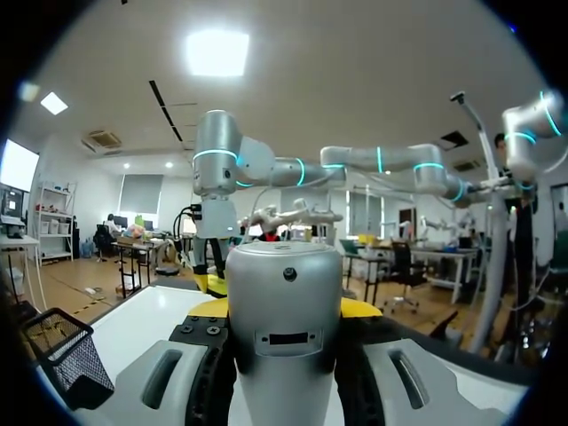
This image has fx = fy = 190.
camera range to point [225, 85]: 5.7 ft
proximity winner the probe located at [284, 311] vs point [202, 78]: the probe located at [284, 311]
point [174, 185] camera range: 14.2 ft
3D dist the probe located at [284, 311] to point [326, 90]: 8.0 ft
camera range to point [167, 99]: 5.8 ft
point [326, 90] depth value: 6.1 ft
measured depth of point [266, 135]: 10.1 ft
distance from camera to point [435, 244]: 10.8 ft
